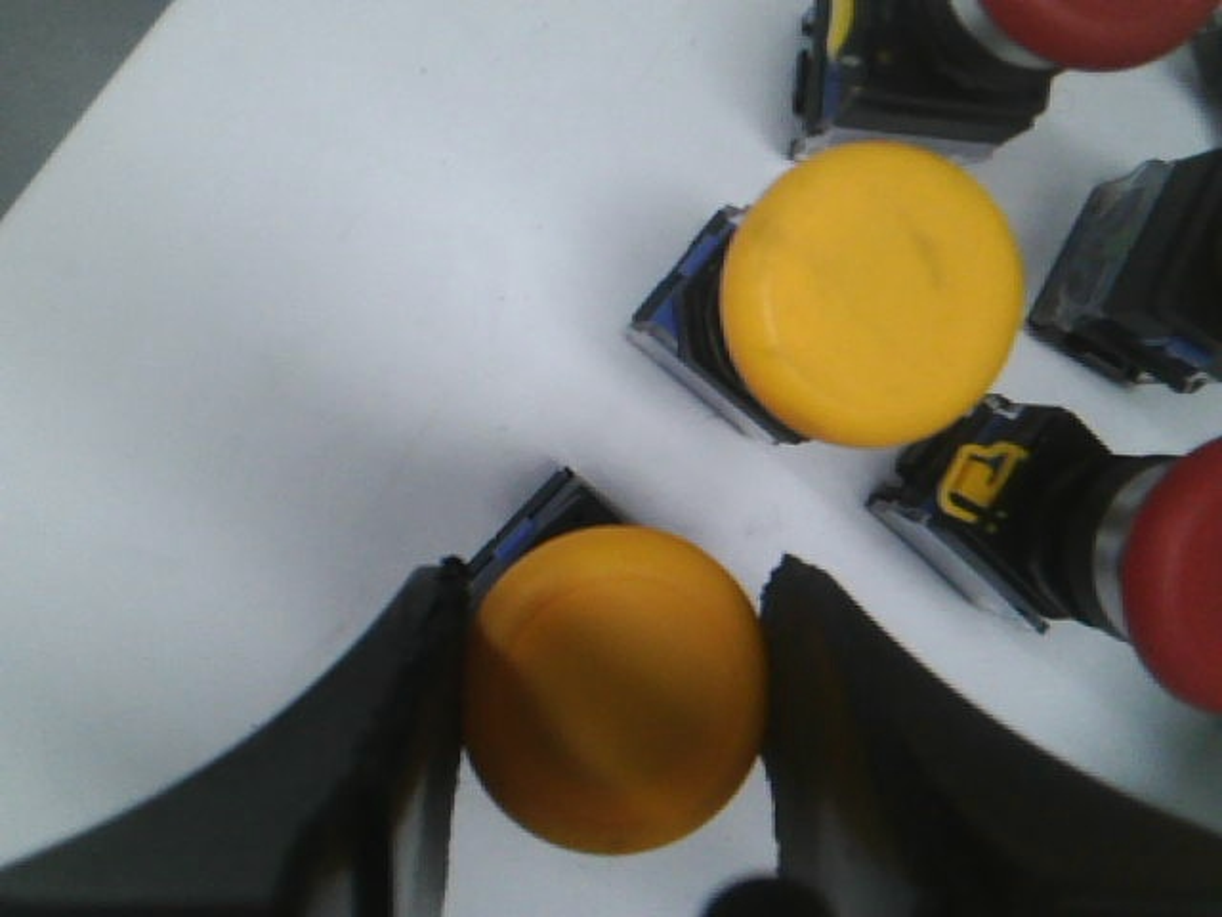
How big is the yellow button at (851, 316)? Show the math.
Physical span ~ 3.8 cm
Opposite edges: (763, 405), (981, 187)
Span in the image = sqrt((981 - 763)**2 + (405 - 187)**2) = 308 px
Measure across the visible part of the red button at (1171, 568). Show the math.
Physical span ~ 2.9 cm
Opposite edges: (1171, 467), (1171, 690)
Span in the image = 690 - 467 = 223 px
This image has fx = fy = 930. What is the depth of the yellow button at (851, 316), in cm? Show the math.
Distance from the camera = focal length * physical span / span in the image = 930 * 3.8 / 308 = 11.5 cm
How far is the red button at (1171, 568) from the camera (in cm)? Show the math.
Distance from the camera = focal length * physical span / span in the image = 930 * 2.9 / 223 = 12.1 cm
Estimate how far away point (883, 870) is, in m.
0.080
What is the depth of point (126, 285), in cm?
17.5
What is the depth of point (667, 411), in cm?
18.8
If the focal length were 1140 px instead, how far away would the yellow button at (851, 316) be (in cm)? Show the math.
Distance from the camera = focal length * physical span / span in the image = 1140 * 3.8 / 308 = 14.1 cm
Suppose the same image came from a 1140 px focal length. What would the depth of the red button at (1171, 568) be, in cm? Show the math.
Distance from the camera = focal length * physical span / span in the image = 1140 * 2.9 / 223 = 14.8 cm
